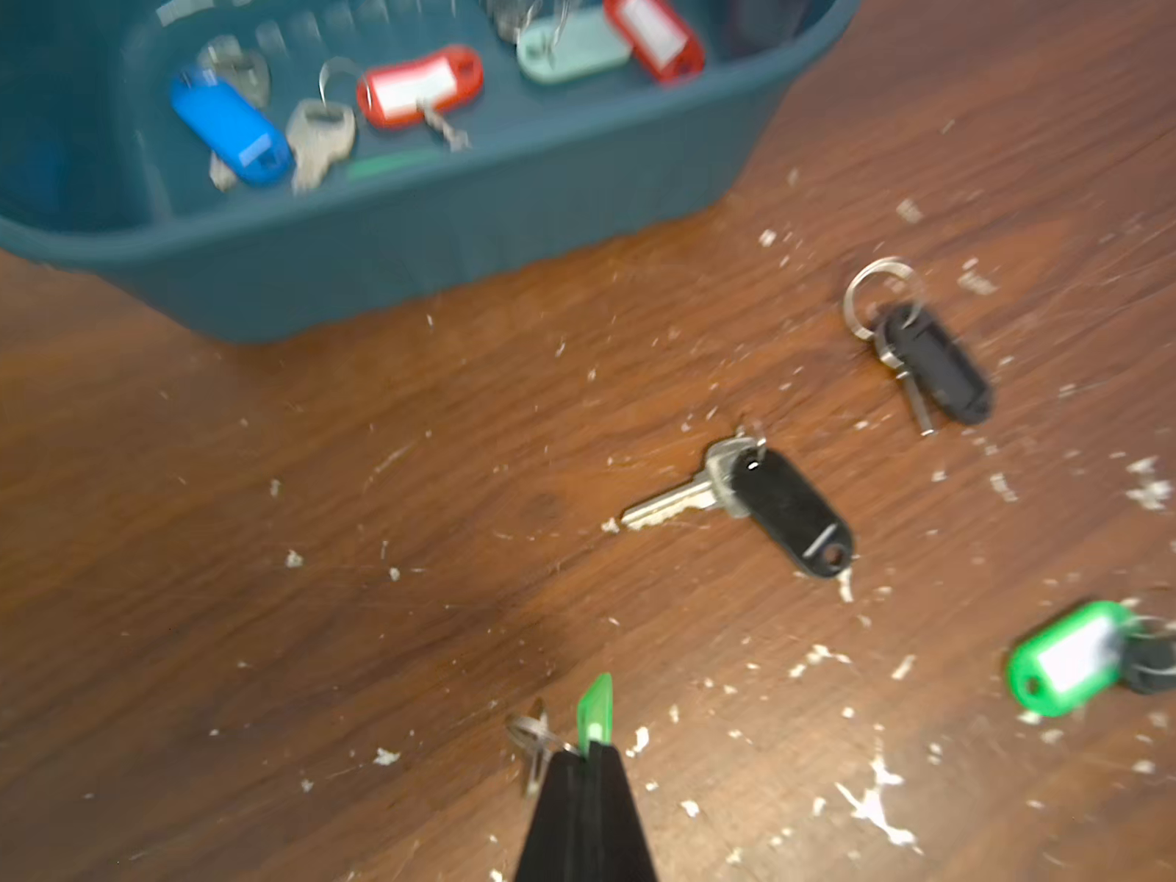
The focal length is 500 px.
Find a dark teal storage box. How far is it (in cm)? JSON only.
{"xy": [49, 145], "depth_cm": 14.6}
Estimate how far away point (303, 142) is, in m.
0.19
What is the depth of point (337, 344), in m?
0.18
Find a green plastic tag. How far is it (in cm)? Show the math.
Position in the image: (593, 47)
Edge pixels: (518, 60), (619, 33)
Size in pixels = sqrt((619 - 518)^2 + (60 - 33)^2) = 105 px
Physical size ≈ 4.4 cm
Depth = focal length * physical size / size in pixels = 500 * 4.4 / 105 = 21.0 cm
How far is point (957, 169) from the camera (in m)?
0.20
